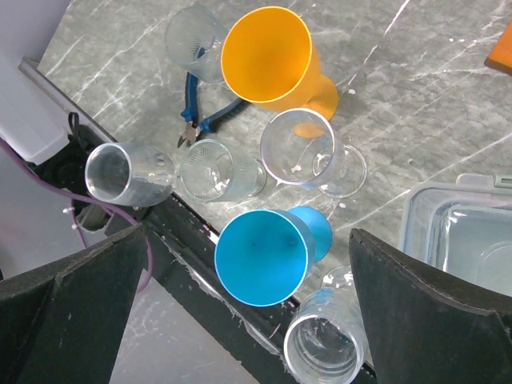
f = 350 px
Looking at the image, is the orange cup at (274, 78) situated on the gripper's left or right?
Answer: right
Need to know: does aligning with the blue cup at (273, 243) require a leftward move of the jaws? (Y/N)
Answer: N
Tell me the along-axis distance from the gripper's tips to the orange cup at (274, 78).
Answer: about 25.0 centimeters
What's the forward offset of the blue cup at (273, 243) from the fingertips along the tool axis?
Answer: about 12.2 centimeters
